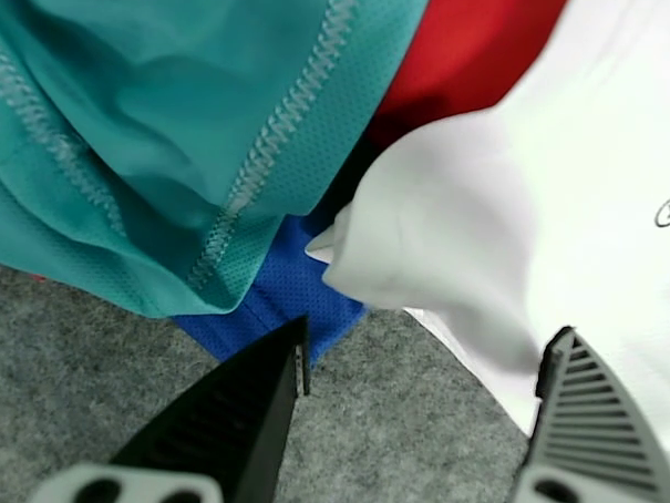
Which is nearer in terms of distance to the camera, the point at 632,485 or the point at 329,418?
the point at 632,485

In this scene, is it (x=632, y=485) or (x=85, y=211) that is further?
(x=85, y=211)

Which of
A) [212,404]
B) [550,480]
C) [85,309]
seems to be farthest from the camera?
[85,309]

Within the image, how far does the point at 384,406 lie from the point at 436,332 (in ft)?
0.095

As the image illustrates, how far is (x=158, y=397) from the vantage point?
152 mm

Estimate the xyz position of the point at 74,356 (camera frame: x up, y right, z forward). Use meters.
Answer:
(-0.031, -0.077, 0.149)

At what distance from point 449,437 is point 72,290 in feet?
0.400

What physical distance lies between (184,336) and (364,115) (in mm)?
89

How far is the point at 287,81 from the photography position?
0.327ft

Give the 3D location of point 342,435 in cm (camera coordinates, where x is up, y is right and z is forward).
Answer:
(-5.7, 0.2, 15.6)

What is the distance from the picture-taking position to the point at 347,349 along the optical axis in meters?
0.152

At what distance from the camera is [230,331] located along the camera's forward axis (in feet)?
0.469

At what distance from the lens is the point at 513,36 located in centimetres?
10.0

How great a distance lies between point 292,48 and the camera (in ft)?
0.323

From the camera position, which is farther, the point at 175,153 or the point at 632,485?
the point at 175,153

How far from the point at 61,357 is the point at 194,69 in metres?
0.097

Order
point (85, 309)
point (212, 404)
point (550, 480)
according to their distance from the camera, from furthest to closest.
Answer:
point (85, 309)
point (212, 404)
point (550, 480)

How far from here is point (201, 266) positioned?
14.0cm

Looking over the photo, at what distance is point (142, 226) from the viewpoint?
126 mm

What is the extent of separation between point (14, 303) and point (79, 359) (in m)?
0.025

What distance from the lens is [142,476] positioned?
7.4 cm

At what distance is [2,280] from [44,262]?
3.6 cm

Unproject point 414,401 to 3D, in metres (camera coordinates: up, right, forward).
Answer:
(-0.046, 0.025, 0.156)
